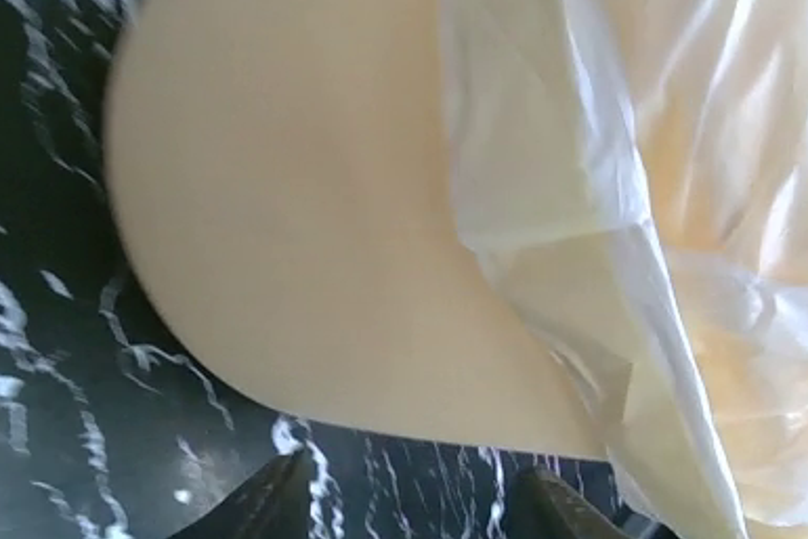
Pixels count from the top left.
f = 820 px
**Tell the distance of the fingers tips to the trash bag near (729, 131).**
3.2 in.

